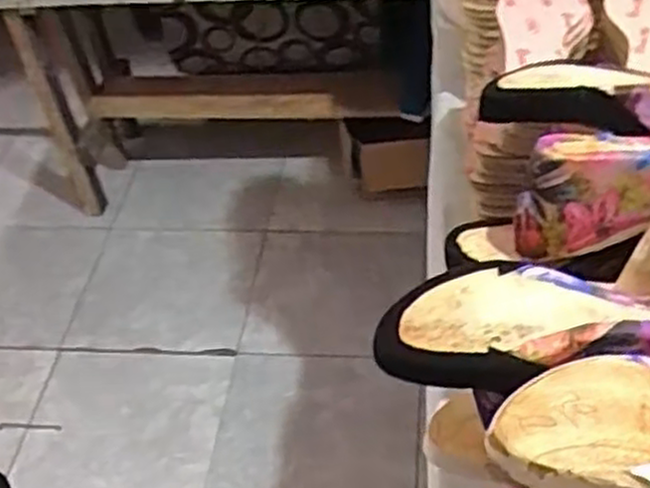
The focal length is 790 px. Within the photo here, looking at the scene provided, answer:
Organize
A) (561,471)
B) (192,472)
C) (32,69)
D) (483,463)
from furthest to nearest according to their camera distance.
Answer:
(32,69) → (192,472) → (483,463) → (561,471)

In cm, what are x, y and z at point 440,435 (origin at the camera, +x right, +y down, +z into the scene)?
(8.0, 13.3, 53.4)

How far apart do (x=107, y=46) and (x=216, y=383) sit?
1188mm

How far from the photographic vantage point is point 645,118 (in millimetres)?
613

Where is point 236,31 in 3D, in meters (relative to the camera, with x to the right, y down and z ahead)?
(-0.249, -0.597, 2.341)

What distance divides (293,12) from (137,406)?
1.181 m

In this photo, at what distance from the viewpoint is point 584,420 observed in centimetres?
38.3

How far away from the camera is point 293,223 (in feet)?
6.864

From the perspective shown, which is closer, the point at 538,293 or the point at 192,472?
the point at 538,293

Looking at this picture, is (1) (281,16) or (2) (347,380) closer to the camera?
(2) (347,380)

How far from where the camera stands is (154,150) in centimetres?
234.8

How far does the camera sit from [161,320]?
1915 mm

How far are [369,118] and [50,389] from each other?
3.202 ft

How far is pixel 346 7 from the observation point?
7.052 ft

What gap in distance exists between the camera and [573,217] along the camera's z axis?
0.572 m

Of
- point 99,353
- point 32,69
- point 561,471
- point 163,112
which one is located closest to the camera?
point 561,471

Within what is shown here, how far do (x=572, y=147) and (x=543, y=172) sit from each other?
2.7 centimetres

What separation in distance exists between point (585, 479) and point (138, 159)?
7.065ft

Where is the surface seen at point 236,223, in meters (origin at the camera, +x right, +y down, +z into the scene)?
(-0.234, -0.052, 2.131)

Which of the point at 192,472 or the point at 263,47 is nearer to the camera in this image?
the point at 192,472

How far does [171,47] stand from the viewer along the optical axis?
2448 mm

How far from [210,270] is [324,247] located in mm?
292

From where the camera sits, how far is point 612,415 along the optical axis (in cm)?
38.2
